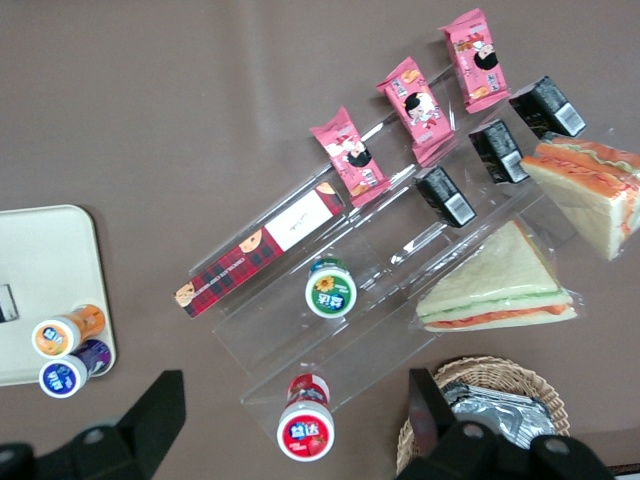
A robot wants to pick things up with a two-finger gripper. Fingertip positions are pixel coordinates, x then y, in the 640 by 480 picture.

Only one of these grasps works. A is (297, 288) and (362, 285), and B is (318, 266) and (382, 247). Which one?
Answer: A

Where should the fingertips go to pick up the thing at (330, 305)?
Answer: [[297, 289], [362, 283]]

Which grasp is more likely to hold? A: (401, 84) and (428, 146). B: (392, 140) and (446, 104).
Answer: B

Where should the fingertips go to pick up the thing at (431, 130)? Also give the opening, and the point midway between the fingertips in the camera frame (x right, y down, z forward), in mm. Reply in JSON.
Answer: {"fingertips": [[385, 126], [445, 104]], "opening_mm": 86, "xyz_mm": [122, -169, 520]}

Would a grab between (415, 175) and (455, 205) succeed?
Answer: No

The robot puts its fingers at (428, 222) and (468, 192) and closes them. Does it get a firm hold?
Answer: Yes

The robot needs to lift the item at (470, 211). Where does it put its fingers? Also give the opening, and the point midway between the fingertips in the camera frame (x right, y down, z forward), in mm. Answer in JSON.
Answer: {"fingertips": [[423, 211], [458, 182]], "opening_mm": 53, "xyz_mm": [138, -51, 456]}

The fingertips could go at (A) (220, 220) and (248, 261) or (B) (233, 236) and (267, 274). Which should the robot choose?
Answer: B

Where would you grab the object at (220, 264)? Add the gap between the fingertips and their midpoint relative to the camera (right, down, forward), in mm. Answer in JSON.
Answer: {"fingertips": [[246, 228], [276, 267]], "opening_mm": 63, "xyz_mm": [-80, 9, 496]}

